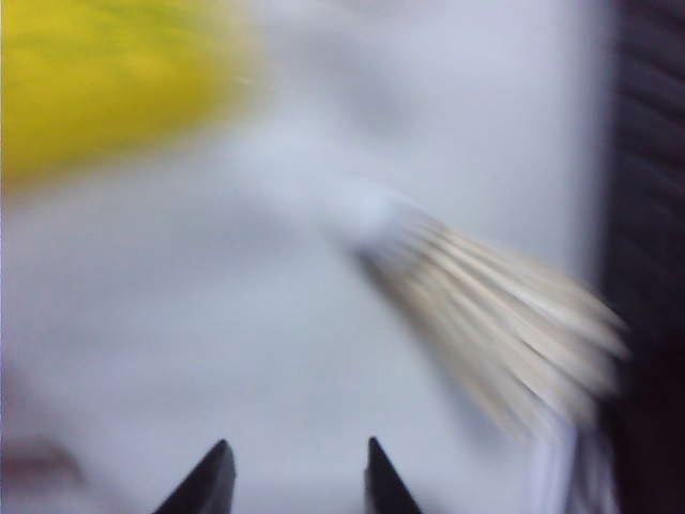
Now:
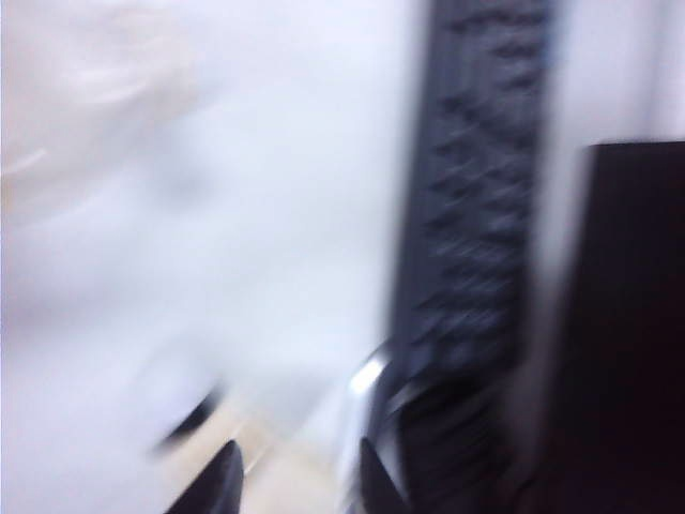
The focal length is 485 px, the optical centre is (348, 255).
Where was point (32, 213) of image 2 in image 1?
[247, 148]
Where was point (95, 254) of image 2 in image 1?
[296, 187]
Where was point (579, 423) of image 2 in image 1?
out of view
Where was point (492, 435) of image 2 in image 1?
out of view
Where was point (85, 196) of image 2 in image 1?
[286, 134]
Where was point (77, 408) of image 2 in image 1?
[288, 327]
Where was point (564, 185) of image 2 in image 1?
out of view
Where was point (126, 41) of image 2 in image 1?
out of view
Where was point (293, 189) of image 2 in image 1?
[464, 127]
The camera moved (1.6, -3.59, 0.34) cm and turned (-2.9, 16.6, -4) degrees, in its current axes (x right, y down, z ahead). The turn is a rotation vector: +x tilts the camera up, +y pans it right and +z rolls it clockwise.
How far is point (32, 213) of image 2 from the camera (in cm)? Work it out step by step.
Same point in image 1: (247, 148)
Lens distortion: small
Without the rotation = (247, 148) rotated by (2.9, -16.6, 4) degrees = (94, 95)
Shift in y = 95 - 213 = -118 px
Pixels from centre = 95 - 255 = -160 px
Depth = (focal length * move down - pixels from centre * move ahead) / shift = (485 * (-3.59) - (-160) * 0.34) / (-118) = (-1741.15 - (-54.4)) / (-118) = -1686.75 / (-118) = 14.3 cm
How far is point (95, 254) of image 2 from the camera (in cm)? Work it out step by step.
Same point in image 1: (296, 187)
Lens distortion: small
Without the rotation = (296, 187) rotated by (2.9, -16.6, 4) degrees = (150, 146)
Shift in y = 146 - 254 = -108 px
Pixels from centre = 146 - 255 = -109 px
Depth = (focal length * move down - pixels from centre * move ahead) / shift = (485 * (-3.59) - (-109) * 0.34) / (-108) = (-1741.15 - (-37.06)) / (-108) = -1704.09 / (-108) = 15.8 cm
